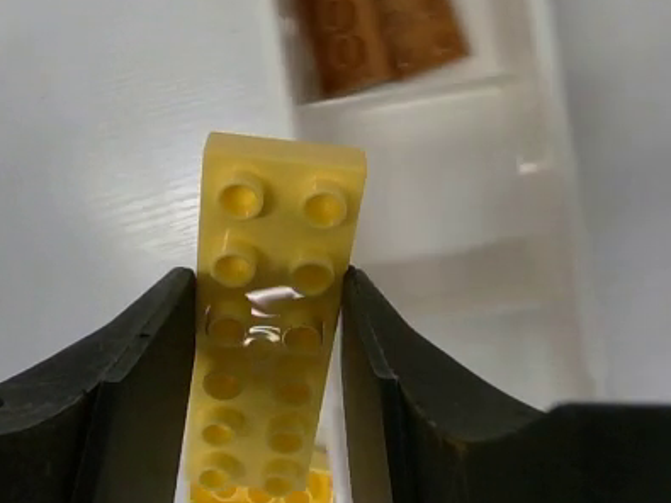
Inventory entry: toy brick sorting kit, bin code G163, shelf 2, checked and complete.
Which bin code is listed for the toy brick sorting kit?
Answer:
The bin code listed for the kit is G163.
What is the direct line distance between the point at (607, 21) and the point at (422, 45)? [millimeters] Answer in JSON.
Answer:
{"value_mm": 80}
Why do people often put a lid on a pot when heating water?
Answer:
A lid traps heat and steam, so the water boils sooner.
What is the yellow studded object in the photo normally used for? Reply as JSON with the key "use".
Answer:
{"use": "building toy models by clicking bricks together"}
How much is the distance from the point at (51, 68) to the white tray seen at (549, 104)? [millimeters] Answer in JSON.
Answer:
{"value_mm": 220}
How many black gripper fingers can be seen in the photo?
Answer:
Two fingers
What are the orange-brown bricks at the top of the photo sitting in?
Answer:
A white tray
